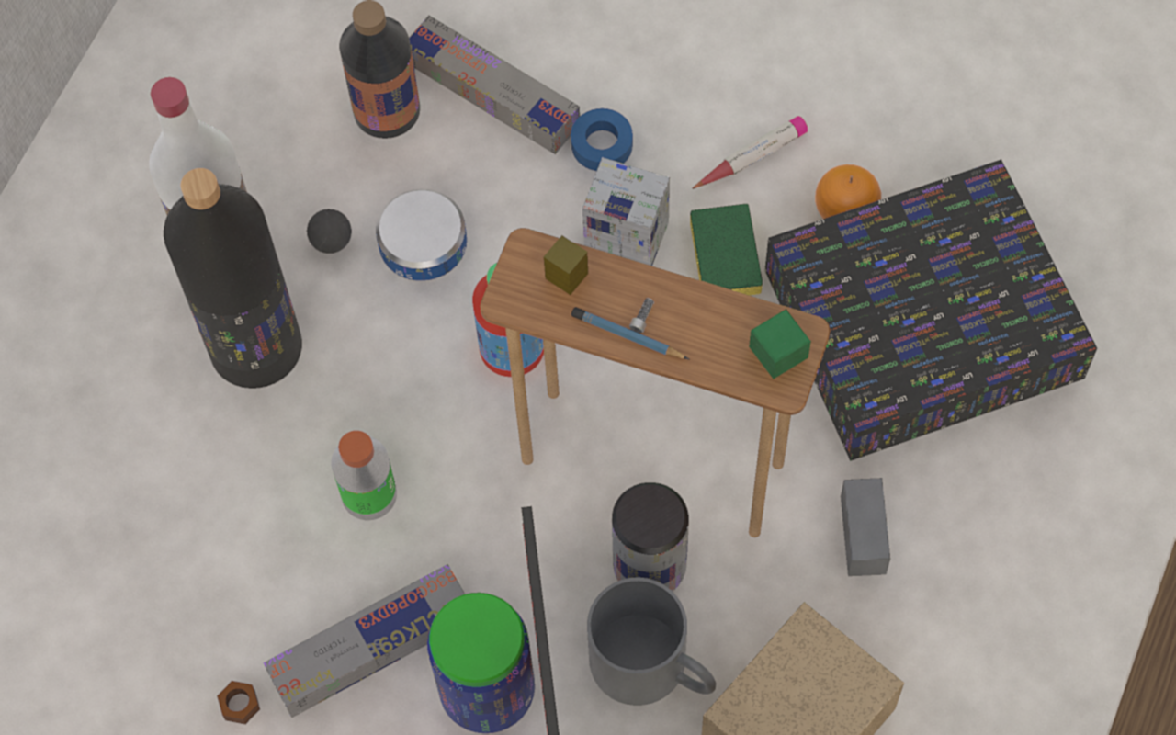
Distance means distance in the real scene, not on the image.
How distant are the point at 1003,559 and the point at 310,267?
27.75 inches

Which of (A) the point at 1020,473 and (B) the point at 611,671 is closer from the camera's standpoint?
(B) the point at 611,671

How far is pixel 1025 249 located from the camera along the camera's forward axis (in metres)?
2.140

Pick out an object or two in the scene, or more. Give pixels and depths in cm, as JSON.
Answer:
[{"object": "jar", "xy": [481, 662], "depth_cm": 190.4}, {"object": "ball", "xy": [329, 231], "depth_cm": 219.5}]

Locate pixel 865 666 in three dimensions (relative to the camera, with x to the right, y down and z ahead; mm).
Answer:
(234, 252, 1964)

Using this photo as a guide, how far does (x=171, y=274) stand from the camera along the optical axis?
7.298 ft

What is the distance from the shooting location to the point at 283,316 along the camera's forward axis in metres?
2.094

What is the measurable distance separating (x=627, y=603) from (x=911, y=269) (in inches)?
16.02

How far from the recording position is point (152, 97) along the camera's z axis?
1956 millimetres

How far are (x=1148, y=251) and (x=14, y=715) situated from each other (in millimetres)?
1130

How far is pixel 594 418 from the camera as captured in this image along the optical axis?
7.062 feet

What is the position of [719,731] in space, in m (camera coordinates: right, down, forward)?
(0.110, 0.305, 1.951)

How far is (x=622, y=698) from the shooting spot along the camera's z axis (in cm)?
202.6

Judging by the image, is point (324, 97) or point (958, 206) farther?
point (324, 97)

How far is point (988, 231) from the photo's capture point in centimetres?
214.8

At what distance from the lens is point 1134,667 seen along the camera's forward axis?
9.675ft

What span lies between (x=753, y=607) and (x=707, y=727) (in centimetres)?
14.5

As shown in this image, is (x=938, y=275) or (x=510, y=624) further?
(x=938, y=275)
